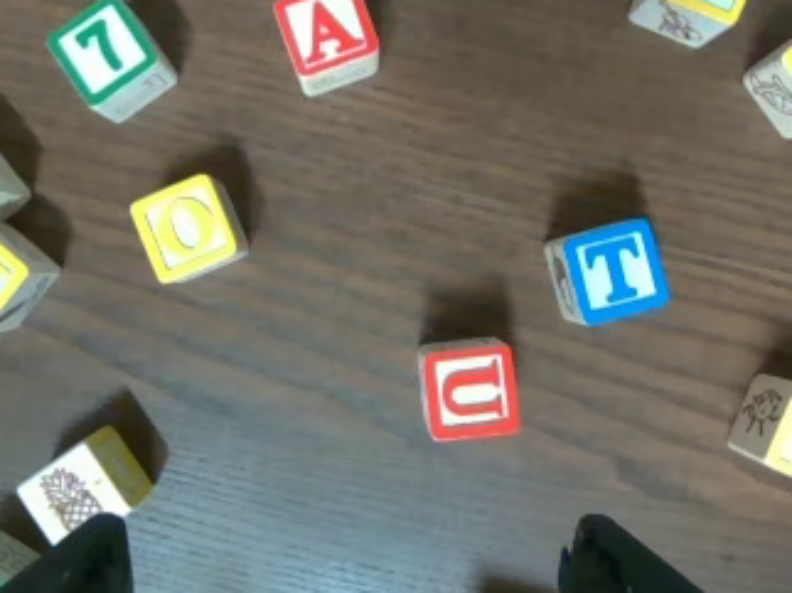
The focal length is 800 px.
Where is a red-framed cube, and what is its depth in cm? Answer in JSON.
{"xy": [320, 15], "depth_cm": 27.1}
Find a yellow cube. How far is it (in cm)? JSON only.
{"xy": [183, 217], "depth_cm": 27.3}
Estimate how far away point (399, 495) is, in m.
0.302
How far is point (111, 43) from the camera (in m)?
0.273
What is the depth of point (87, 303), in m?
0.305
